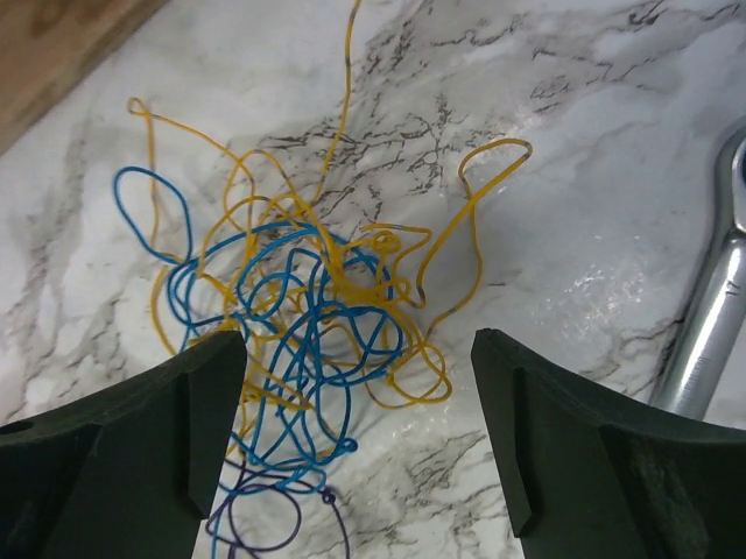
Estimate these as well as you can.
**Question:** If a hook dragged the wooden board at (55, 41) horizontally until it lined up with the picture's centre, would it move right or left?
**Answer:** right

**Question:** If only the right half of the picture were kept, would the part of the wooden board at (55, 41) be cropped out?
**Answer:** yes

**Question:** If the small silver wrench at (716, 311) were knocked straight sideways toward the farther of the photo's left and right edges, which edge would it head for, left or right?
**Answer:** left

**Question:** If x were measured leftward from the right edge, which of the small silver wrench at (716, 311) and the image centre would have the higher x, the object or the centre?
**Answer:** the centre

